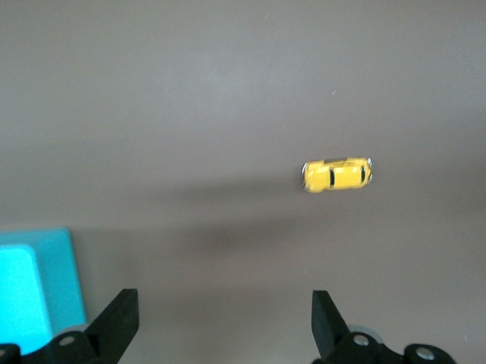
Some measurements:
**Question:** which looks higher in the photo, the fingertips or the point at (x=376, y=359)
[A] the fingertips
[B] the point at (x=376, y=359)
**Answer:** A

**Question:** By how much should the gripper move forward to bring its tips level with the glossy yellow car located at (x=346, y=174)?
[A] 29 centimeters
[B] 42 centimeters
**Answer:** A

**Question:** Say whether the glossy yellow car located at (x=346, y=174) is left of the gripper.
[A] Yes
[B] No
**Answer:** B

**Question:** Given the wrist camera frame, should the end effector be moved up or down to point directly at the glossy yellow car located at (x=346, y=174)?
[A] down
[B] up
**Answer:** B

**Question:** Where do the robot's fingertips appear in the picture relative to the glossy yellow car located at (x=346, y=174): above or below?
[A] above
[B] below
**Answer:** B

